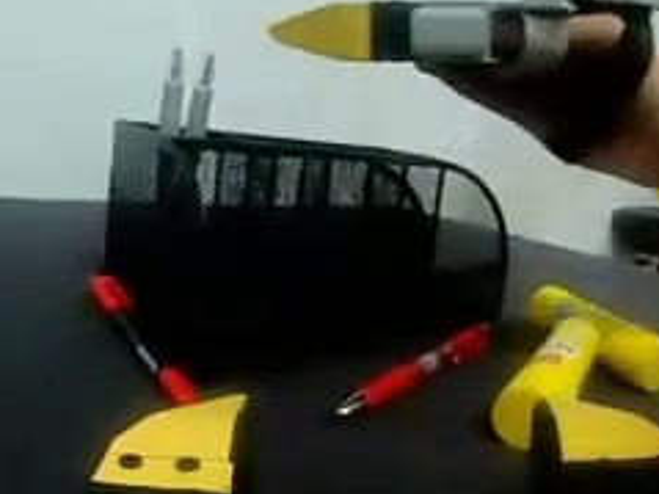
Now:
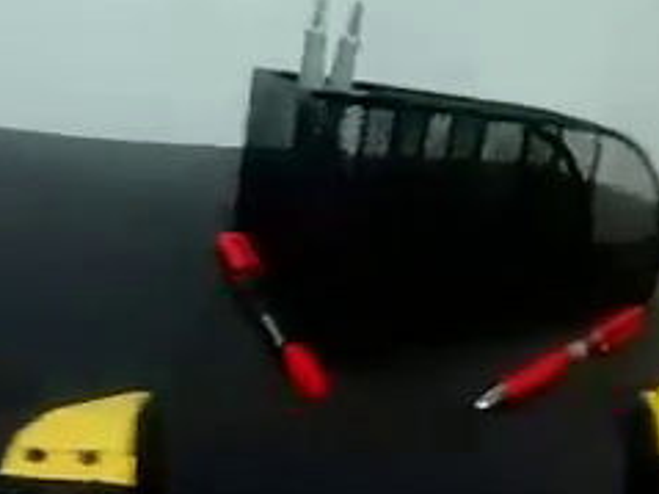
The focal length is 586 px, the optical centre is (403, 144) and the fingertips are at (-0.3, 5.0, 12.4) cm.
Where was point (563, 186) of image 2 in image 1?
[408, 218]
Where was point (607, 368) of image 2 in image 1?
[460, 376]
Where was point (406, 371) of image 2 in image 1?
[272, 387]
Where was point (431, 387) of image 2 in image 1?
[296, 399]
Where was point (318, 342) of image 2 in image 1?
[190, 367]
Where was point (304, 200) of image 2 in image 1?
[169, 241]
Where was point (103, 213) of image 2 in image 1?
out of view
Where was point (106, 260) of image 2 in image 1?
out of view
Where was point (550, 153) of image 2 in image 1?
[394, 188]
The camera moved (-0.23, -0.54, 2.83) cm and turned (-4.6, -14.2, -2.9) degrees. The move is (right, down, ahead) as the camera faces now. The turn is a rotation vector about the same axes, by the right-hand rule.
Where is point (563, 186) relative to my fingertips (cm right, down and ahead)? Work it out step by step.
Same point in image 1: (408, 218)
Lens distortion: too large to triangulate
Depth by eye ~ 36.3 cm
Right of the camera ~ 10.2 cm
Down from the camera ~ 2.7 cm
From the fingertips = (right, down, depth) - fingertips = (10.2, 2.7, 36.3) - (-0.3, 5.0, 12.4) = (10.5, -2.3, 23.9) cm
Between the fingers? no
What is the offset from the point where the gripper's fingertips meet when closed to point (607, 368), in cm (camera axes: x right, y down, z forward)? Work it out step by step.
Same point in image 1: (460, 376)
Lens distortion: too large to triangulate
Depth by eye ~ 23.9 cm
Right of the camera ~ 9.2 cm
Down from the camera ~ 10.1 cm
From the fingertips = (right, down, depth) - fingertips = (9.2, 10.1, 23.9) - (-0.3, 5.0, 12.4) = (9.5, 5.1, 11.5) cm
Between the fingers? no
